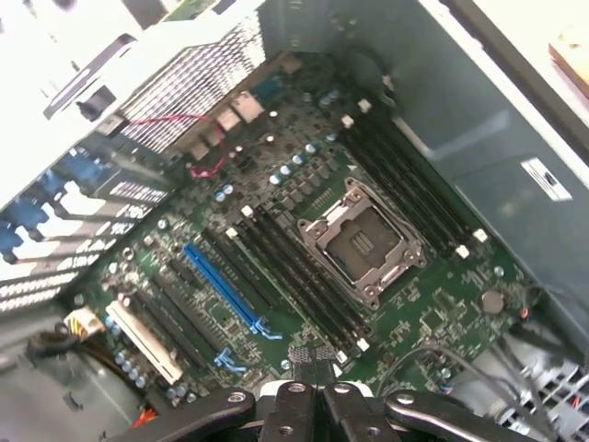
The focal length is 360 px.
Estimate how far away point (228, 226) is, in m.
0.32
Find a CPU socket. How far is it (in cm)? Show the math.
Position in the image: (364, 244)
Edges: (332, 206), (396, 277)
Size in the image = √((396 − 332)² + (277 − 206)²) = 96 px
Actual size ≈ 8.3 cm
Distance = focal length × actual size ÷ size in the image = 360 × 8.3 ÷ 96 = 31.1 cm
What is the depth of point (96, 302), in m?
0.32
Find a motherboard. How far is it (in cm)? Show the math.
Position in the image: (309, 230)
Edges: (156, 390), (427, 163)
Size in the image = √((427 − 156)² + (390 − 163)²) = 354 px
Actual size ≈ 31.4 cm
Distance = focal length × actual size ÷ size in the image = 360 × 31.4 ÷ 354 = 31.9 cm
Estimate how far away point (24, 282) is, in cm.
24.8
